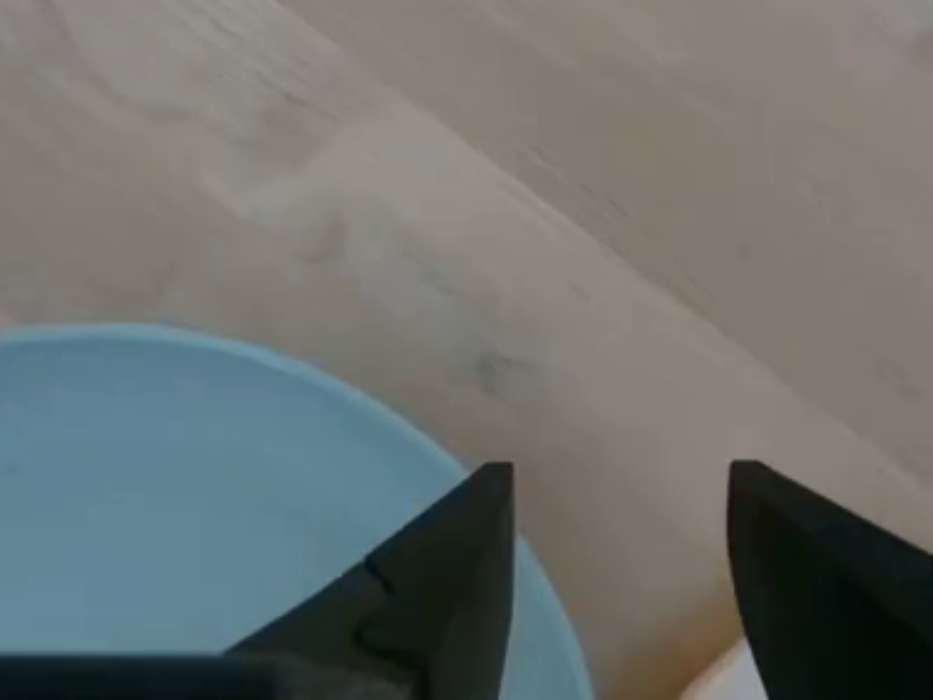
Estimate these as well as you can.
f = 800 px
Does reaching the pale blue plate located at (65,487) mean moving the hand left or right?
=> From what I can see, left.
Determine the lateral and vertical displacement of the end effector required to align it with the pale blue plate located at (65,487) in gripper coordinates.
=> Go 10.8 cm left and 2.7 cm down.
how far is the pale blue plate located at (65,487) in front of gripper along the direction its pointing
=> 4.6 cm forward.
